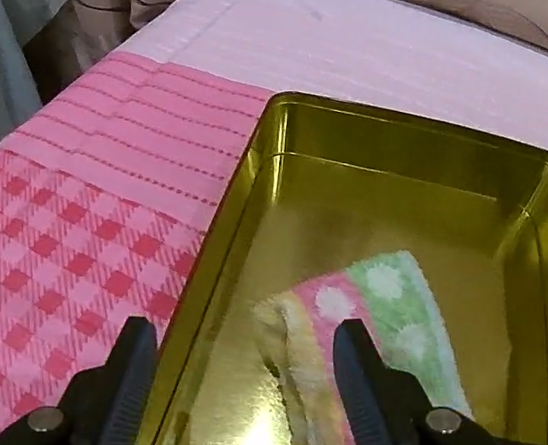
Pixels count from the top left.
which is deeper the spot at pixel (x=154, y=28) or the spot at pixel (x=466, y=205)
Reply in plain English.
That's the spot at pixel (x=154, y=28).
What is the Euclidean distance between the spot at pixel (x=154, y=28) and the spot at pixel (x=403, y=22)? Roughly is fine. Reply in plain English.
About 23cm.
Is the separation between the spot at pixel (x=403, y=22) and the camera under 20cm? Yes or no?
no
hey which is further back, the spot at pixel (x=318, y=121) or the spot at pixel (x=43, y=284)
Reply in plain English.
That would be the spot at pixel (x=318, y=121).
Is the distance from the camera to the spot at pixel (x=64, y=348) greater than the distance to the spot at pixel (x=447, y=25)? Yes or no?
no
